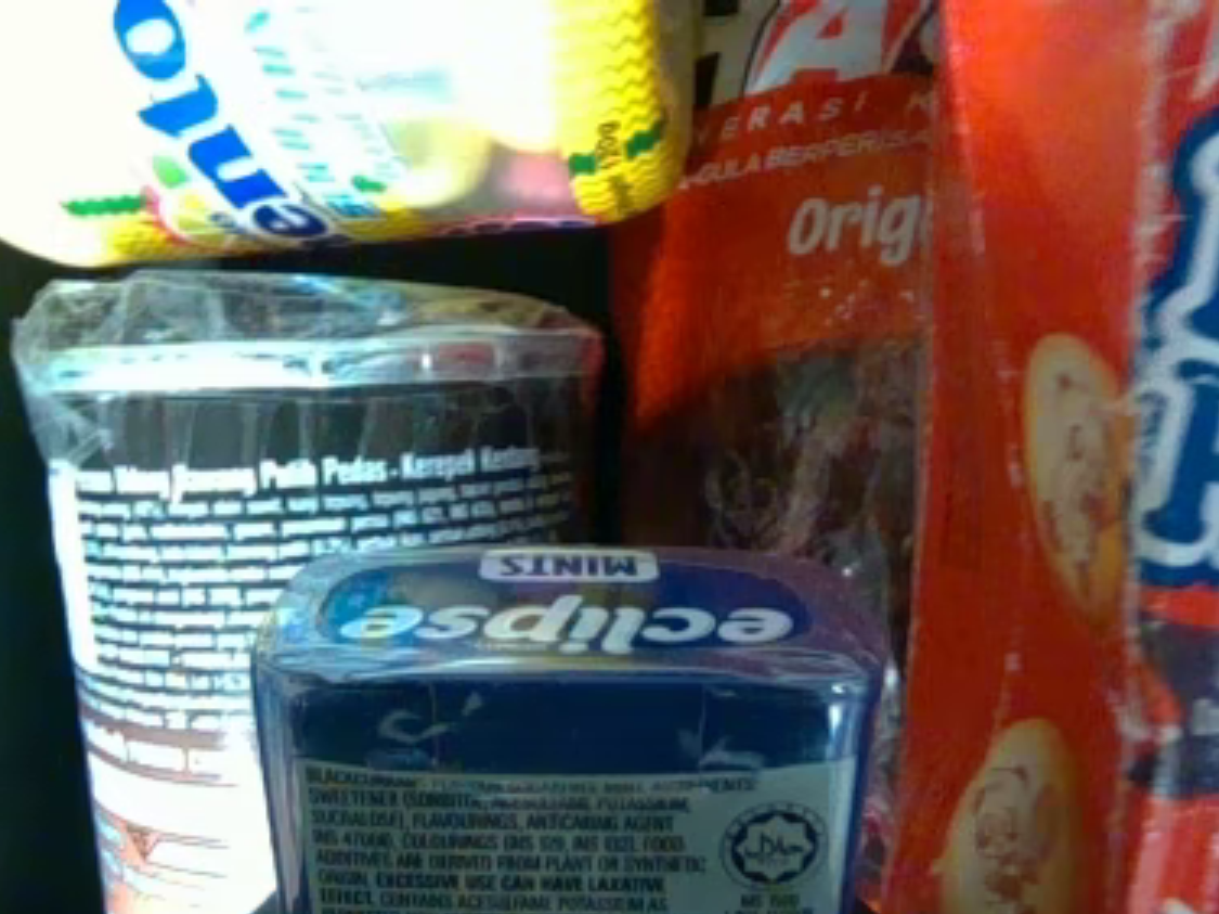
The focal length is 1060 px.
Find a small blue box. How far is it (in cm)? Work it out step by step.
Position in the image: (563, 720)
Edge pixels: (277, 860), (850, 860)
Apparent size = 850 - 277 = 573 px
True size ≈ 3.6 cm
Distance from the camera = focal length × true size / apparent size = 1060 × 3.6 / 573 = 6.7 cm
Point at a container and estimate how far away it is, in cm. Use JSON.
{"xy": [131, 128], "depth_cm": 11.4}
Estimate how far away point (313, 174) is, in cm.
11.7
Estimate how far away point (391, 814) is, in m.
0.065
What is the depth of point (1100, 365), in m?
0.066
